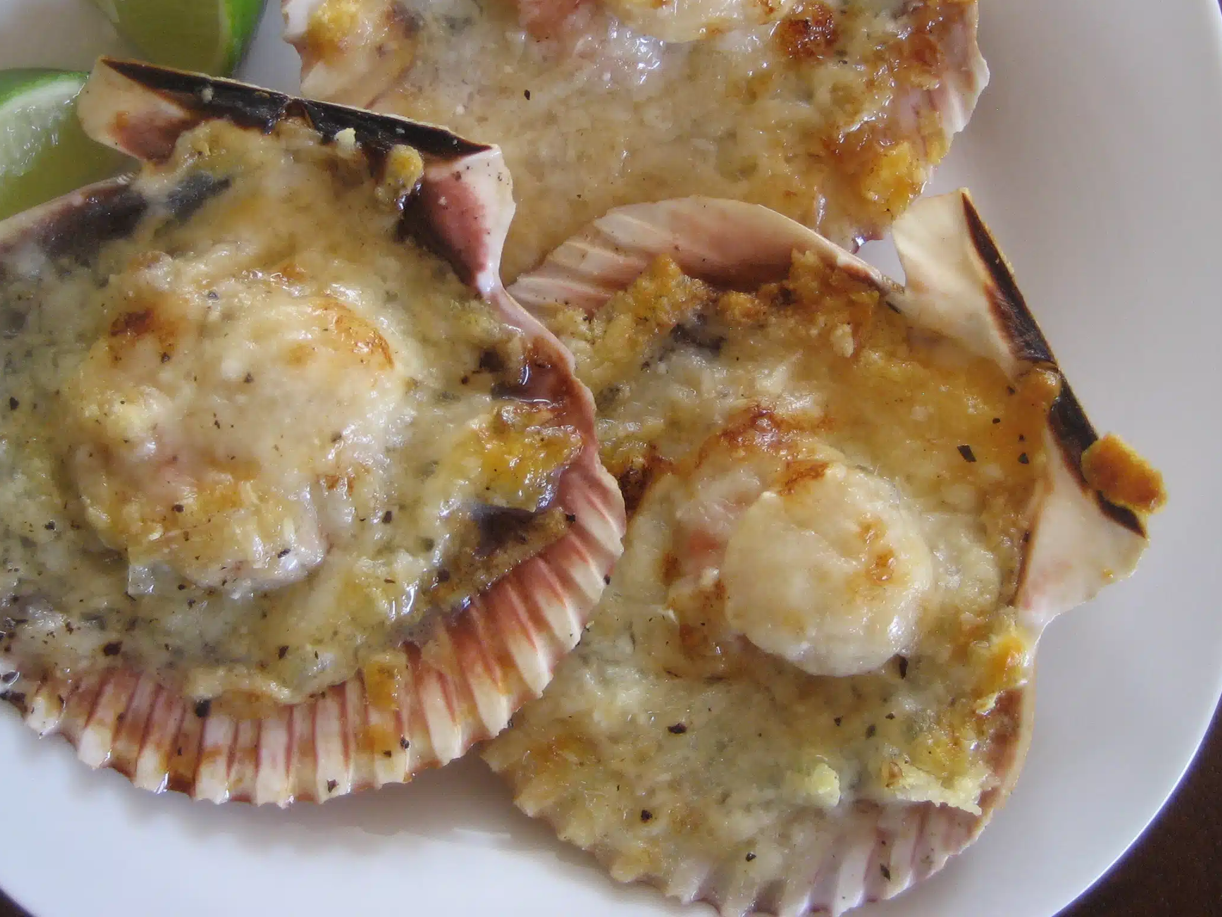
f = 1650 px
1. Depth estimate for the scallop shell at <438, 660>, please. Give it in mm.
195 mm
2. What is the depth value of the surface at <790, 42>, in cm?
21.2 cm
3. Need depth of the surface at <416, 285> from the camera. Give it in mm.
199 mm
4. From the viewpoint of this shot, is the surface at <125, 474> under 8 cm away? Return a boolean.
False
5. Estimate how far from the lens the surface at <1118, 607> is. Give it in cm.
21.3 cm
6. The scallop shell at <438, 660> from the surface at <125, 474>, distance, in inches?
1.7 in
